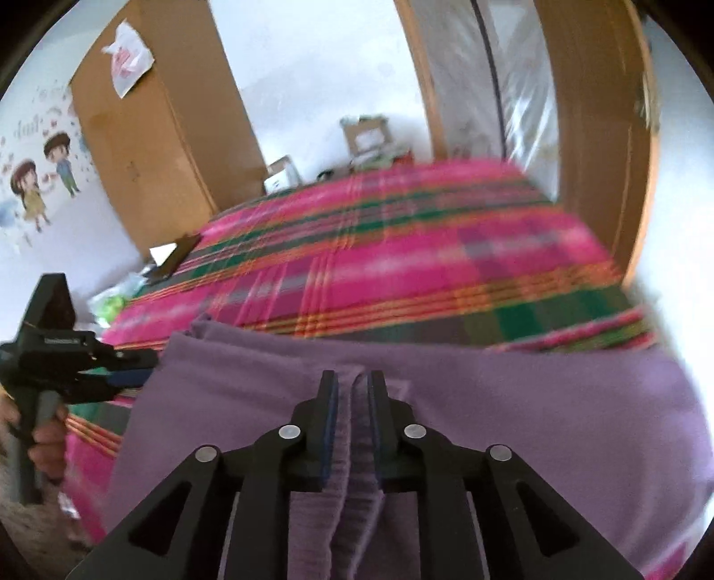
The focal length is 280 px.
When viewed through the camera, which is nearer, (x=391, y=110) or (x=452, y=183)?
(x=452, y=183)

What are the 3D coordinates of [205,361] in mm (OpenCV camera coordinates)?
(-116, 42, 186)

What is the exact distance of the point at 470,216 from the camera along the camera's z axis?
0.315m

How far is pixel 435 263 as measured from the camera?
263 mm

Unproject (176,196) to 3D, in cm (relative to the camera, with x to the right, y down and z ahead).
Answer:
(-87.2, -53.4, 105.5)

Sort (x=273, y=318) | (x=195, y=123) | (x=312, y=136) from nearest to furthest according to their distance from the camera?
(x=273, y=318), (x=195, y=123), (x=312, y=136)

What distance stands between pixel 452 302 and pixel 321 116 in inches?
57.48

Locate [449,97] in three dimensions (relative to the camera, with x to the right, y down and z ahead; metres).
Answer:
(0.569, -1.278, 1.255)

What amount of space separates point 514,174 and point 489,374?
17.34 inches

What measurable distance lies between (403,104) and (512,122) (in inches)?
31.98

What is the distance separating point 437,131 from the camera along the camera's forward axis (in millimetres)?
1164

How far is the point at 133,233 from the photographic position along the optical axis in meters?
1.288

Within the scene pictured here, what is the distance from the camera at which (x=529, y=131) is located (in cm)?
127.9

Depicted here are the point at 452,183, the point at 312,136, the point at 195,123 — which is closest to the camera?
the point at 452,183

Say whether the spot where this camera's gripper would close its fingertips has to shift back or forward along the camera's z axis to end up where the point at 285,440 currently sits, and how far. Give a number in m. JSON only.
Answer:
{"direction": "back", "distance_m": 0.056}

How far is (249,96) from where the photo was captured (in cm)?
117.2

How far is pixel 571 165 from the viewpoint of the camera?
1.098m

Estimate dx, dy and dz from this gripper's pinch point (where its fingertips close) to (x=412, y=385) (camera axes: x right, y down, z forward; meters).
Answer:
(0.031, 0.009, 0.023)

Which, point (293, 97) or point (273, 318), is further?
point (293, 97)

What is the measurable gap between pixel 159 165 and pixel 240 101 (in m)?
0.637

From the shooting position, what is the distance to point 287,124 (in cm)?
128.5

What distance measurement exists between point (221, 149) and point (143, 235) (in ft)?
2.467

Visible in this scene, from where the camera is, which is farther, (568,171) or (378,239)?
(568,171)

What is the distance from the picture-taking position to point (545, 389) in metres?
0.122

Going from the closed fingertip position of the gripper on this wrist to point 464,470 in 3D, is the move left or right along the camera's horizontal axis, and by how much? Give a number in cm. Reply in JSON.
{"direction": "right", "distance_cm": 3.0}

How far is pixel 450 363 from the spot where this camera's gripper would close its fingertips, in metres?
0.059

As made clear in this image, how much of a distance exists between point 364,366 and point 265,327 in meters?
0.128
